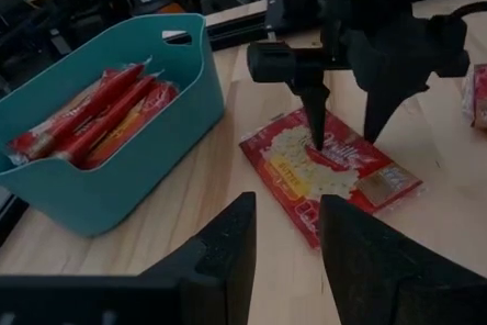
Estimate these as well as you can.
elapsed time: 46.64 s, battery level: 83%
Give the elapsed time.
46.64 s
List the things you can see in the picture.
Teal bin, red packets, black grippers, wooden table
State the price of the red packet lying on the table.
Can't tell from the photo
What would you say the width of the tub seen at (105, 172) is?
Close to 0.239 m.
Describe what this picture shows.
A black robot gripper is positioned over a red and yellow packet on a wooden table, beside a teal bin holding more red packets, with another gripper's dark fingers in the foreground.
